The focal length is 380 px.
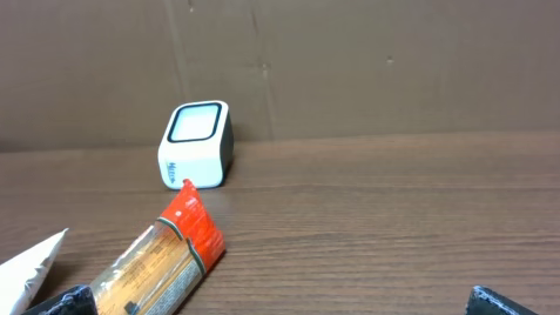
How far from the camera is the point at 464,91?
56.7cm

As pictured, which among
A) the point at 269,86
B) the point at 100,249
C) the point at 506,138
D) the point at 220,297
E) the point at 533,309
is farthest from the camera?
the point at 269,86

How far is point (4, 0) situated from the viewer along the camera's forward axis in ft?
2.205

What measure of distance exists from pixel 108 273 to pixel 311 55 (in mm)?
428

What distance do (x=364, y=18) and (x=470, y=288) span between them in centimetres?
39.5

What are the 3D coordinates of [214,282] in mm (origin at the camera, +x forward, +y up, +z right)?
(362, -120, -63)

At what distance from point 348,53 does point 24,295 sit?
1.634 feet

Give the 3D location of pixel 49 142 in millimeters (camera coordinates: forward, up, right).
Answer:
(787, 30, -480)

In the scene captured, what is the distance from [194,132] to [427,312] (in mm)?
375

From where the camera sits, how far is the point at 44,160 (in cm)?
73.3

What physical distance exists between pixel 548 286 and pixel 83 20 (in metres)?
0.738

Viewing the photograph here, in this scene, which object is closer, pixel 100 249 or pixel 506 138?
pixel 100 249

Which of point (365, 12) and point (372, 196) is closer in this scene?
point (372, 196)

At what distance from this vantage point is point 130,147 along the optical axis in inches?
28.56

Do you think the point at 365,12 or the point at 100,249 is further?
the point at 365,12

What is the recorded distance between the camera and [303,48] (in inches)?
23.31

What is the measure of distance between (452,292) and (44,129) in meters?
0.800

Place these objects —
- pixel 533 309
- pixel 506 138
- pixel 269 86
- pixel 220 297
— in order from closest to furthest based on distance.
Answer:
pixel 533 309 < pixel 220 297 < pixel 506 138 < pixel 269 86

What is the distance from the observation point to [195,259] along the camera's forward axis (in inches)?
13.78

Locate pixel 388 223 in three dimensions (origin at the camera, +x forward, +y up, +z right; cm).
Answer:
(40.8, -7.1, 11.6)

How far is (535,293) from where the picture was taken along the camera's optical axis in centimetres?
30.2

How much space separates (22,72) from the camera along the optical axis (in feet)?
2.389

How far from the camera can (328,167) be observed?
0.545 meters
